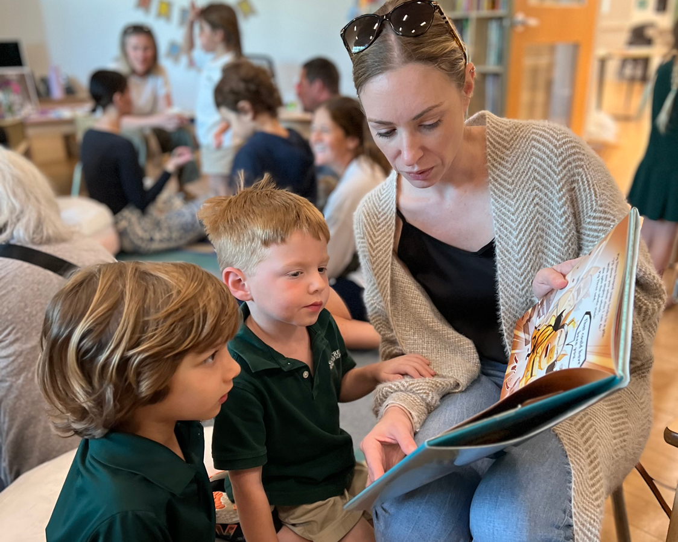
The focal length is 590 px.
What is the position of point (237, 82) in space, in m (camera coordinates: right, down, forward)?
(-0.48, -0.89, 2.78)

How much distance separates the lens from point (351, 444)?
44.3 inches

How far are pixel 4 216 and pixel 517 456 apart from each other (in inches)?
45.2

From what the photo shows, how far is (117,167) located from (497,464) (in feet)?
9.87

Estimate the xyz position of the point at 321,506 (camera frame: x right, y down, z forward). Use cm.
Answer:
(-3, 42, 105)

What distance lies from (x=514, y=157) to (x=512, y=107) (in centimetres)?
308

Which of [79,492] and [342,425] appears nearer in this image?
[79,492]

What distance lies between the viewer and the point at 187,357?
81 centimetres

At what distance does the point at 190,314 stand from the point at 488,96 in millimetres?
3688

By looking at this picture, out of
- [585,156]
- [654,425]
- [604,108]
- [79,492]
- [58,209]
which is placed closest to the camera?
[79,492]

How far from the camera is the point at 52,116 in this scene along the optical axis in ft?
14.9

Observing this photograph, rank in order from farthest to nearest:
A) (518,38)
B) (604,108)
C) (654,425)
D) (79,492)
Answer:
1. (604,108)
2. (518,38)
3. (654,425)
4. (79,492)

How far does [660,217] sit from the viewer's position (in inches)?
101

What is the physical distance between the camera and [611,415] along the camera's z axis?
3.18 feet

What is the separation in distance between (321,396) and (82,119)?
13.9 feet

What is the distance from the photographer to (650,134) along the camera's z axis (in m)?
2.60

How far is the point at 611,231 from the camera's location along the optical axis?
0.81 m

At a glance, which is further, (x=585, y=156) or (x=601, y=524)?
(x=585, y=156)

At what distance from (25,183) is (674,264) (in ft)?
9.53

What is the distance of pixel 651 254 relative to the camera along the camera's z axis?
8.71 feet

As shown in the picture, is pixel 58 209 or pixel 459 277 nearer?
pixel 459 277

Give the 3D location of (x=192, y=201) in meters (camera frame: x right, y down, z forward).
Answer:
(-0.99, -0.47, 3.96)

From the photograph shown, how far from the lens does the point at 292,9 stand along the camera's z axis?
521 cm
